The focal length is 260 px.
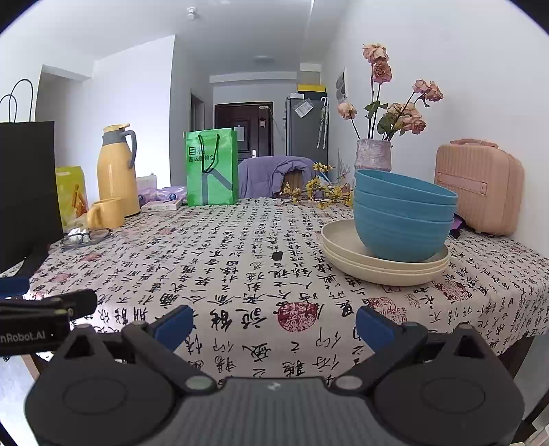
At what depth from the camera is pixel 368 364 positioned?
6.3 centimetres

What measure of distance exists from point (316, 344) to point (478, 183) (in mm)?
604

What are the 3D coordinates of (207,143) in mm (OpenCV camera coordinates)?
(-230, -354, 795)

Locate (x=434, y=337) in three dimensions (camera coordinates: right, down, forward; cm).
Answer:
(5.8, 3.3, 7.6)

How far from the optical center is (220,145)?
31.37 inches

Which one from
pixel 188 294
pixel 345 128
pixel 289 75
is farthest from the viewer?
pixel 289 75

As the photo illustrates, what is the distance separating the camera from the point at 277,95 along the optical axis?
437.3cm

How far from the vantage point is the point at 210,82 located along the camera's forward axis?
4052 millimetres

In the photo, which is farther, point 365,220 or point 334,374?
point 365,220

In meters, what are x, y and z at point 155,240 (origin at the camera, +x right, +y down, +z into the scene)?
(-0.242, -0.015, 0.478)

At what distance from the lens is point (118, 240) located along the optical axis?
469mm

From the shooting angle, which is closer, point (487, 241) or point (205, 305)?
point (205, 305)

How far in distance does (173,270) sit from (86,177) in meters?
3.607

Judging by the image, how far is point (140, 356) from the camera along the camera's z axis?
0.066 meters

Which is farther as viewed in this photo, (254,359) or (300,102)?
(300,102)

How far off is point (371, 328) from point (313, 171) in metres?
1.434

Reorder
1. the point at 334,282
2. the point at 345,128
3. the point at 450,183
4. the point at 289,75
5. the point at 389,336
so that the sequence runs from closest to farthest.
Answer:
1. the point at 389,336
2. the point at 334,282
3. the point at 450,183
4. the point at 345,128
5. the point at 289,75

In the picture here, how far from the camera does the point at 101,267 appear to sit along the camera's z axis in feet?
1.128

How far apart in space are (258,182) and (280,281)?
4.030 feet

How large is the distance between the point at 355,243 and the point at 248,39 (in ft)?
11.791

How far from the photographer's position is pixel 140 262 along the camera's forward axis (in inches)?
14.31

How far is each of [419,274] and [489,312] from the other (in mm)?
135

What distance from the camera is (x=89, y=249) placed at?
0.429 m
